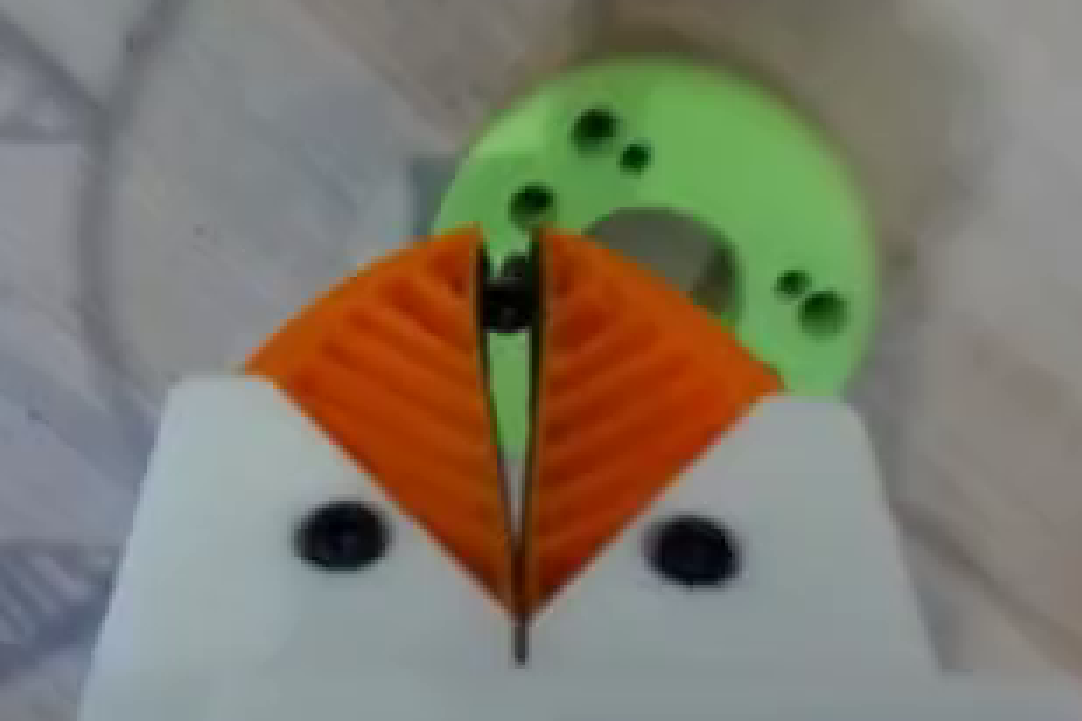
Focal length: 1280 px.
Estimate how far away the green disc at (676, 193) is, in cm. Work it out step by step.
Actual size: about 8.0 cm
Edge pixels: (501, 113), (877, 284)
Size in the image = sqrt((877 - 501)^2 + (284 - 113)^2) = 413 px
Depth = focal length * actual size / size in the image = 1280 * 8.0 / 413 = 24.8 cm
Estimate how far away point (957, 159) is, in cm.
26.0
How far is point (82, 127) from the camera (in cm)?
26.8
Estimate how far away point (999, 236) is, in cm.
26.4
